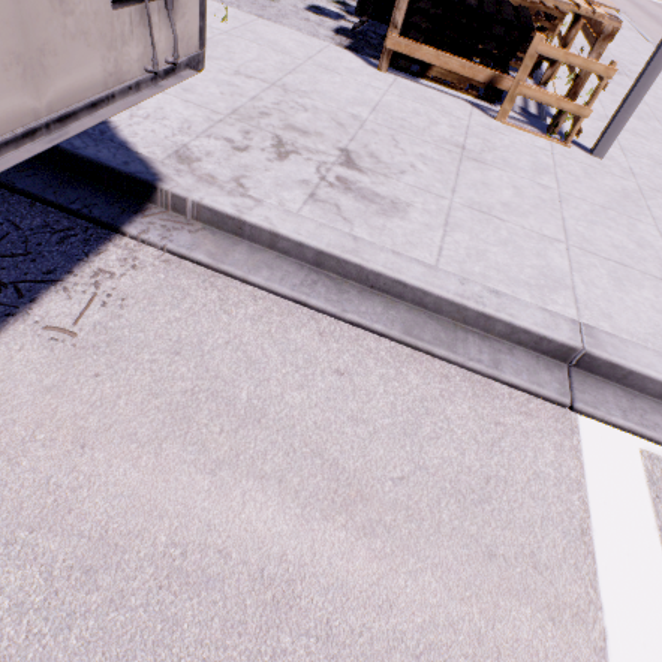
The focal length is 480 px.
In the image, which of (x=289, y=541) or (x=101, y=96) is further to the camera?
(x=289, y=541)

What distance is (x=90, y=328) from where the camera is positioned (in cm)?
307

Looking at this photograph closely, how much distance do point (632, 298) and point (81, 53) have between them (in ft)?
15.0

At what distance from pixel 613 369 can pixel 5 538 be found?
3.95 meters

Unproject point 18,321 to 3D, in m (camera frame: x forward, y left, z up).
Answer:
(2.99, 1.90, 0.07)

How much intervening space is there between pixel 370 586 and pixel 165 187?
10.3 ft

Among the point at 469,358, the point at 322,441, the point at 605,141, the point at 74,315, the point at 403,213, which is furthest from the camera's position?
the point at 605,141

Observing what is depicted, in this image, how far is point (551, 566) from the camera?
2.72 metres

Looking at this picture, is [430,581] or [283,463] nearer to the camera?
[430,581]

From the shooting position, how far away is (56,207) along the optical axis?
3.72 meters

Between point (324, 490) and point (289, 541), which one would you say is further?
point (324, 490)

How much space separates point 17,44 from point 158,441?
1.91 metres

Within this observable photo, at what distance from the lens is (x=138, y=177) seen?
3802 millimetres

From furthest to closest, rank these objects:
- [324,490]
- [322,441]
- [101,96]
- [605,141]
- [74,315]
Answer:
[605,141], [74,315], [322,441], [324,490], [101,96]

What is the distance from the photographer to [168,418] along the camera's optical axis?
2.78 metres

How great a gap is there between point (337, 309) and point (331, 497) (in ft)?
4.63

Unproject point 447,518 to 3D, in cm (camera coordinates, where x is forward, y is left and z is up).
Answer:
(277, -66, -105)

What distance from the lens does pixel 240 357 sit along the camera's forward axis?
3188 millimetres

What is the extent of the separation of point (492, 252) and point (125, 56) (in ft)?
10.9

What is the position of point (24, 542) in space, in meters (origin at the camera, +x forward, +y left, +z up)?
(2.24, 1.35, -0.93)

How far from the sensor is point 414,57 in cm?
717

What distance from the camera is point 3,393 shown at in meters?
2.67

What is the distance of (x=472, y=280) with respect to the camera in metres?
3.88
